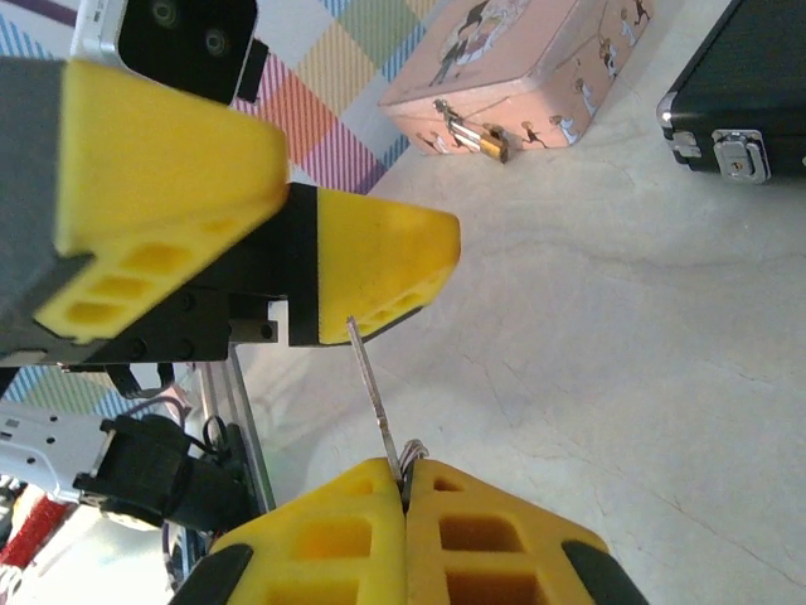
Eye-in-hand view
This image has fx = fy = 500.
**Question:** Moving the pink box near (527,68) away from the photo's centre by pushing: which side is the pusher on, left or right?
**Answer:** left

**Question:** Measuring x from the photo's centre, increasing to the right, is the pink box near (527,68)'s horizontal error positive or negative?
**Answer:** positive

